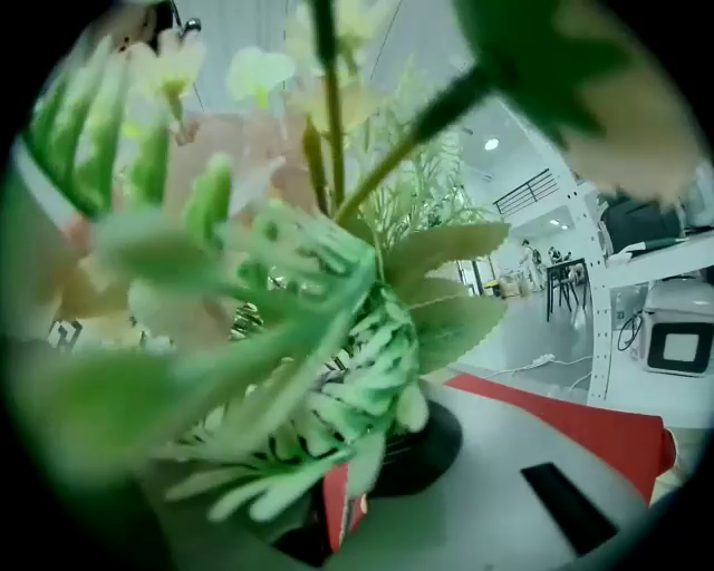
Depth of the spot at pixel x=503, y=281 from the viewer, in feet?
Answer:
13.9
